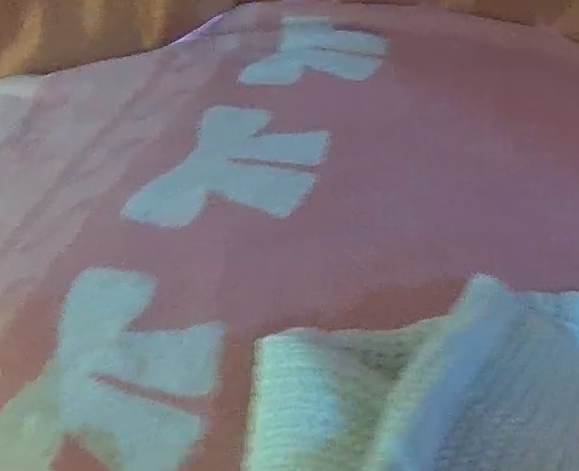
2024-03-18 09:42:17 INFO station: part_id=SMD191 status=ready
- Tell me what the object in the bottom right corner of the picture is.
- It is a pale, folded piece of knitted fabric.
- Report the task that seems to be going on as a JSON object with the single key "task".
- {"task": "possibly folding or arranging a knitted item on a bed or other soft surface"}
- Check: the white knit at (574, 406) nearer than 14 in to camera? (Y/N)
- Y
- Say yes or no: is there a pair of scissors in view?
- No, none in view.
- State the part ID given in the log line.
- The part ID is SMD191.
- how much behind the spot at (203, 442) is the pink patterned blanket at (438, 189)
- 3.7 in
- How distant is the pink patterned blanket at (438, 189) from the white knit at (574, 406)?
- 5.7 in
